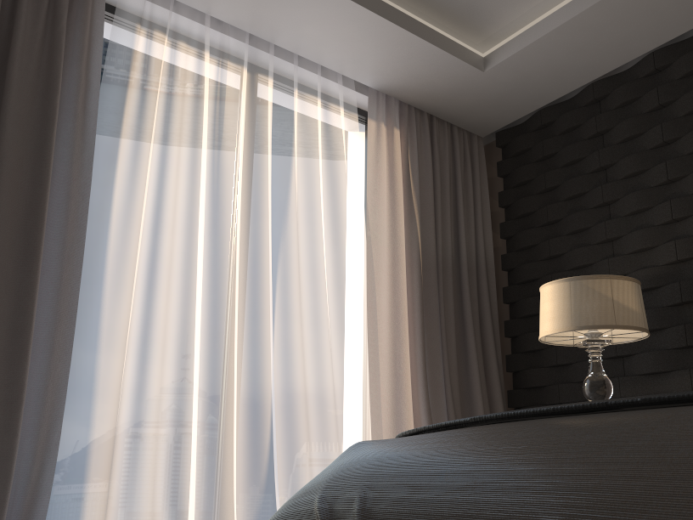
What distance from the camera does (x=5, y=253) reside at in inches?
105

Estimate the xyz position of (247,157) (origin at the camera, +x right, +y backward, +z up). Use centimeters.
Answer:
(-46, -358, 48)

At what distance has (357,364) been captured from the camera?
3718 millimetres

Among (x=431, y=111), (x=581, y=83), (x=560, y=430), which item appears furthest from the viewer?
(x=431, y=111)

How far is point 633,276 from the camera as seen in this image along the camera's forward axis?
3.55m

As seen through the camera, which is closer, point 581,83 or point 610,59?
point 610,59

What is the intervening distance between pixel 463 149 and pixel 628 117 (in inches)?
43.6

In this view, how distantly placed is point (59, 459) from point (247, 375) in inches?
33.1

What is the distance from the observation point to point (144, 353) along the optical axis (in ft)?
9.98

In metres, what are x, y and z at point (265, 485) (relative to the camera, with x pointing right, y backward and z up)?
(-0.34, -3.23, -0.95)

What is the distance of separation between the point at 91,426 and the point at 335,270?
1396 millimetres

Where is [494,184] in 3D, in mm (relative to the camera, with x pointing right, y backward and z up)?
(945, -4687, 479)

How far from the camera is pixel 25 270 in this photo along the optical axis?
2.67 m

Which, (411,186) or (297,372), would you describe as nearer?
(297,372)

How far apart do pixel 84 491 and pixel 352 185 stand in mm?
1948

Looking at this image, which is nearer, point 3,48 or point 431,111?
point 3,48

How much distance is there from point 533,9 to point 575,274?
1.39 meters

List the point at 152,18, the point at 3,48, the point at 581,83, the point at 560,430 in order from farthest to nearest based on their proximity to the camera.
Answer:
the point at 581,83
the point at 152,18
the point at 3,48
the point at 560,430

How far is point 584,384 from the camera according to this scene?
306 cm

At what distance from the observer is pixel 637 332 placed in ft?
9.84

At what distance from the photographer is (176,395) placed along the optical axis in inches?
121

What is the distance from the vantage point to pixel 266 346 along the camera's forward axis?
3.35 metres

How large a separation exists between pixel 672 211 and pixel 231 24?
7.42 feet
